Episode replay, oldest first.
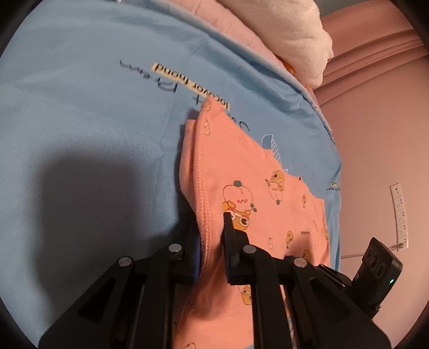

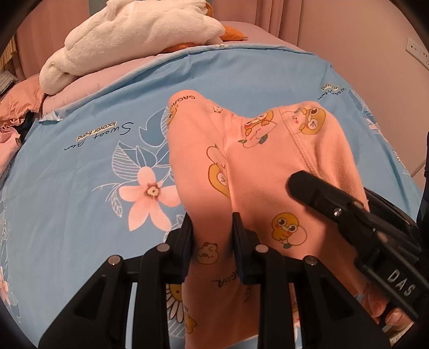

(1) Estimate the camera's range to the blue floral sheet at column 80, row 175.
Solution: 20.1 centimeters.
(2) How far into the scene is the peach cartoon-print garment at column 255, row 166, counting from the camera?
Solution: 12.9 centimeters.
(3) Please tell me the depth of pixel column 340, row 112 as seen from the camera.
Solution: 28.9 centimeters.
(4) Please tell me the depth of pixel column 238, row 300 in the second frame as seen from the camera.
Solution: 9.3 centimeters.
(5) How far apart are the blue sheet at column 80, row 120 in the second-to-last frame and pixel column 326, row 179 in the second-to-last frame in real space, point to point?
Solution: 59.5 centimeters.
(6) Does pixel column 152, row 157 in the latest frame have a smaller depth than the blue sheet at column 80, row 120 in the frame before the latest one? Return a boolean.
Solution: False
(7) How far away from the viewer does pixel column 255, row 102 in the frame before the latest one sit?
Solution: 24.8 centimeters.
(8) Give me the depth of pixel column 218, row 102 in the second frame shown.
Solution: 28.7 centimeters.
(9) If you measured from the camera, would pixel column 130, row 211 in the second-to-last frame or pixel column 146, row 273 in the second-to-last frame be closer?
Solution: Pixel column 146, row 273 in the second-to-last frame.
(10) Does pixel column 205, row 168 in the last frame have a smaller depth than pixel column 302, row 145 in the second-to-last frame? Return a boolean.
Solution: True
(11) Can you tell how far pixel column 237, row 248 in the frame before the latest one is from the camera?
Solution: 8.0 centimeters.
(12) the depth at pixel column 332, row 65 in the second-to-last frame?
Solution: 75.7 centimeters.
